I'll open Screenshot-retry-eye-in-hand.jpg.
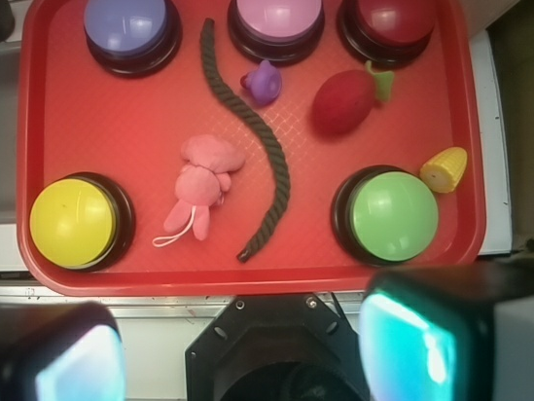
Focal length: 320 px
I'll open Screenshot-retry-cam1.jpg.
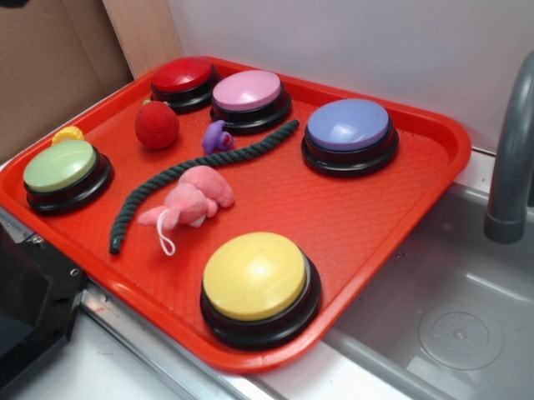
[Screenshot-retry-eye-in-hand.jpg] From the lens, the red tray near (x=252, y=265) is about 278 mm away.
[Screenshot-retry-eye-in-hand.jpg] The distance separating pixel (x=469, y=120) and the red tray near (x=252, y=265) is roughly 237 mm.
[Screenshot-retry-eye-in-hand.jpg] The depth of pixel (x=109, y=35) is 249 mm.
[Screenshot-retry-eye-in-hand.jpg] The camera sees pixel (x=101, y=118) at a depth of 276 mm.
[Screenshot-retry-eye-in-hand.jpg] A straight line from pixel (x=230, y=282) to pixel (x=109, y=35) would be 226 mm long.
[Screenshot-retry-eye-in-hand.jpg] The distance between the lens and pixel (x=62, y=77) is 275 mm.
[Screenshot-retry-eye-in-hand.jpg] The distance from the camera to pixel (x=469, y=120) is 295 mm.
